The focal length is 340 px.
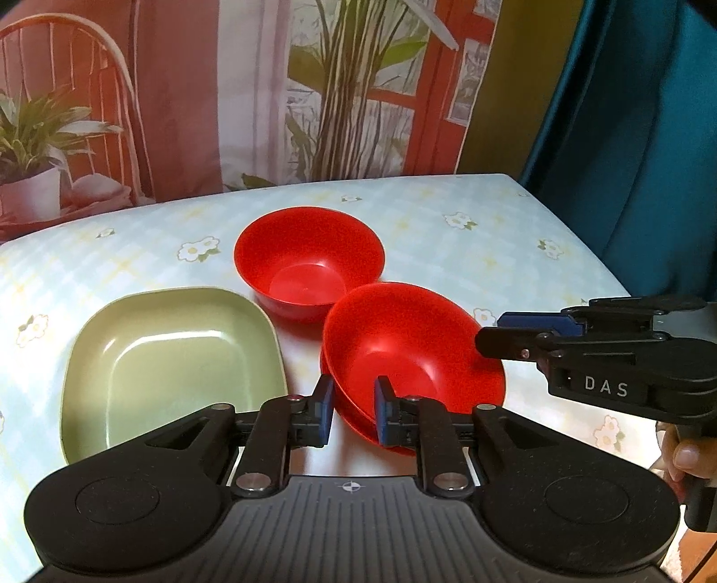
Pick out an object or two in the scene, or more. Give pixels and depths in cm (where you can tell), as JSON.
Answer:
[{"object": "teal curtain", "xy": [637, 135]}, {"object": "red bowl", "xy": [412, 345], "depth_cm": 21.7}, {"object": "green squarish plate", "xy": [173, 363], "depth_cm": 20.1}, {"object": "table", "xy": [448, 251], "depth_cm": 33.2}]

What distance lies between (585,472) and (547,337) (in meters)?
0.111

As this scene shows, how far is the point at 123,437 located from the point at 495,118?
0.611m

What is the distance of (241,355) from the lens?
21.2 centimetres

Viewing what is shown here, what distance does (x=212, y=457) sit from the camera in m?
0.071

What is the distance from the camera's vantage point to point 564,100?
1.477 feet

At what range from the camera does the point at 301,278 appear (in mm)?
268

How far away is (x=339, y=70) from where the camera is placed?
0.341 m

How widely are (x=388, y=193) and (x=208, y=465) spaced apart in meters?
0.382

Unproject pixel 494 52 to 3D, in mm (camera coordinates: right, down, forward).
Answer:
(204, -364, 348)

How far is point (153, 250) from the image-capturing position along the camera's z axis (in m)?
0.280

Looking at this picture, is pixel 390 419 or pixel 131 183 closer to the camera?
pixel 390 419

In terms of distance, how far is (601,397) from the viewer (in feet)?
0.390

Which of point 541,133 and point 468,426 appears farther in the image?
point 541,133

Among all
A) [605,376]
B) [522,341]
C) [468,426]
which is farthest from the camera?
[522,341]

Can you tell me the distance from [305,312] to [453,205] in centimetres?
27.2

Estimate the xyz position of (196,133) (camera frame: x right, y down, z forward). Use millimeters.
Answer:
(-199, -219, 352)

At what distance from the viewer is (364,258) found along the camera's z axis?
0.257 metres
